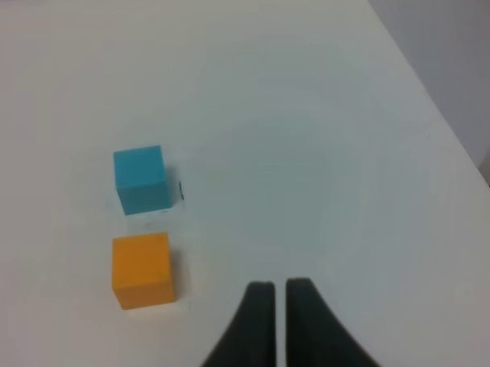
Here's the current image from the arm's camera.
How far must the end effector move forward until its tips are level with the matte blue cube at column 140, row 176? approx. 10.9 in
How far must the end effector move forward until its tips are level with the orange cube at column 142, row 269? approx. 8.1 in
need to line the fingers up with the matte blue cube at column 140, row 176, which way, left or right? left
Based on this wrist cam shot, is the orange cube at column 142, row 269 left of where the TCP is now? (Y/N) Y
